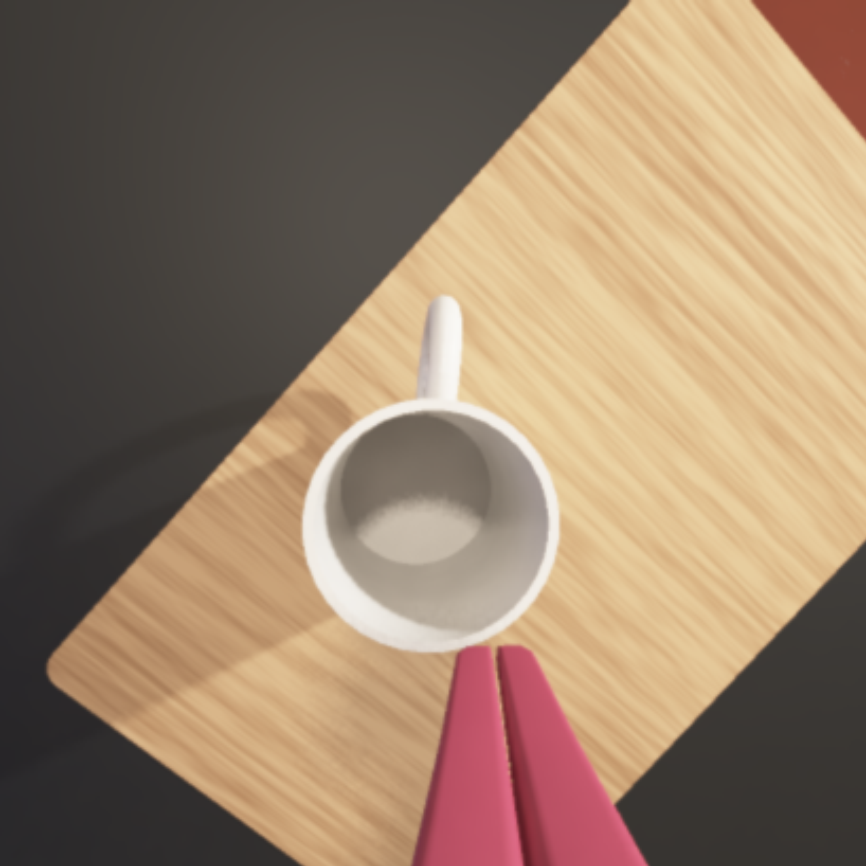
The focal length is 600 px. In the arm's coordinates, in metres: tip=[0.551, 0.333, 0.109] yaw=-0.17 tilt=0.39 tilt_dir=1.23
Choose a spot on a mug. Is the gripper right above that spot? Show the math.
Mug: pixel (430, 513)
Spot straight below the gripper: (425, 505)
Offset right in the image ≈ 0.003 m
Offset up in the image ≈ -0.004 m
Image right, in the arm's axes = (cos(yaw), sin(yaw)) = (cos(-0.17), sin(-0.17)) = (0.986, -0.169)
Image up, in the arm's axes = (-sin(yaw), cos(yaw)) = (0.169, 0.986)
Move = offset right × image right + offset up × image up = 0.003 × (0.986, -0.169) + (-0.004) × (0.169, 0.986) = (0.002, -0.004) m
New position = tip + move = (0.551, 0.333) + (0.002, -0.004) = (0.553, 0.329) m
Length of the move = √(0.002² + (-0.004)²) = 0.004 m
Lined up (within 0.02 m)? 0.004 < 0.02, so yes
